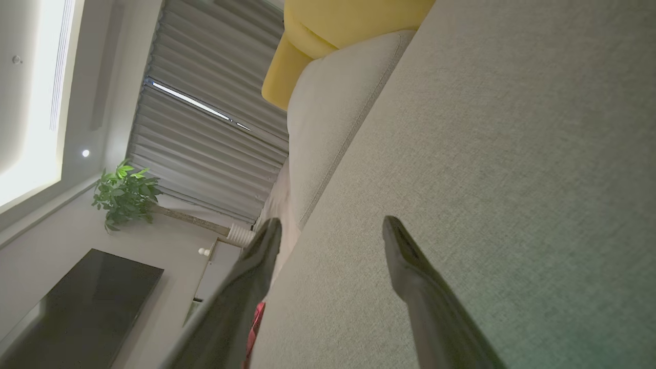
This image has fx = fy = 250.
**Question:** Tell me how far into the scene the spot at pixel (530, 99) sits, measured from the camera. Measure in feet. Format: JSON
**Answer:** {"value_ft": 0.5}

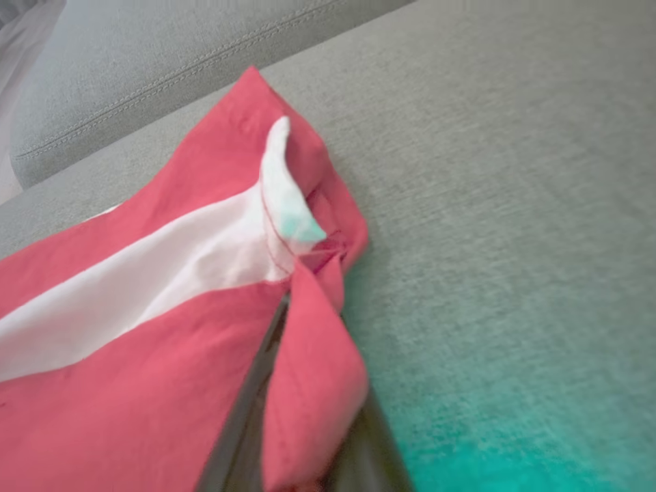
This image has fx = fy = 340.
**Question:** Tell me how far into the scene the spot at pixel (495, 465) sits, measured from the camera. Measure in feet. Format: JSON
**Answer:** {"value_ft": 0.2}

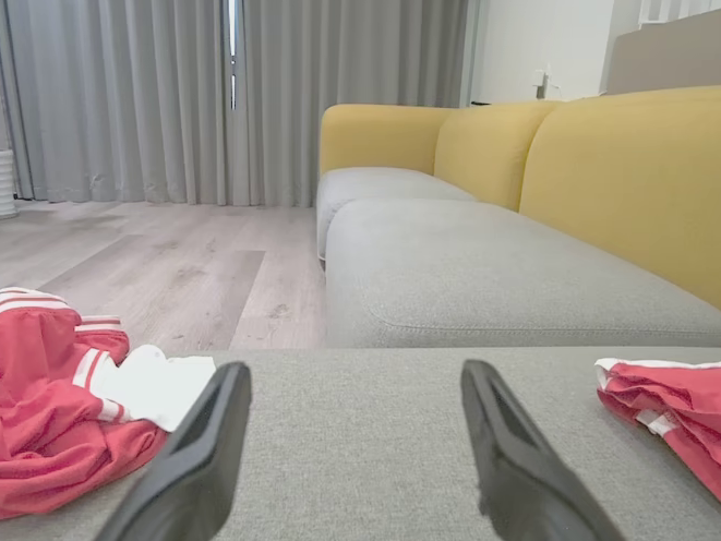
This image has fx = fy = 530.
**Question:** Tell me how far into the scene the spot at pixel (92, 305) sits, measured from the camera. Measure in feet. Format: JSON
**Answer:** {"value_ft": 5.4}

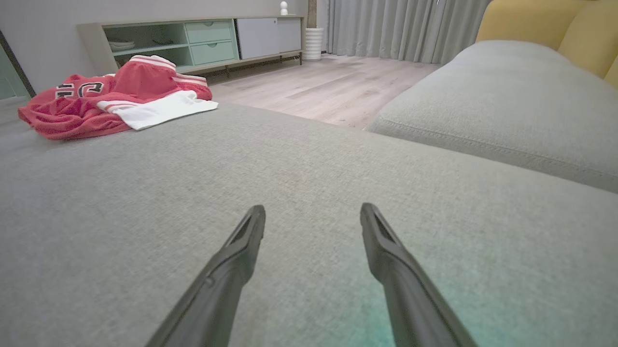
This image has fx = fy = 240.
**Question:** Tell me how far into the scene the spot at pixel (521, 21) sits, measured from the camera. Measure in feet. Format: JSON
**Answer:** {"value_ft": 5.7}

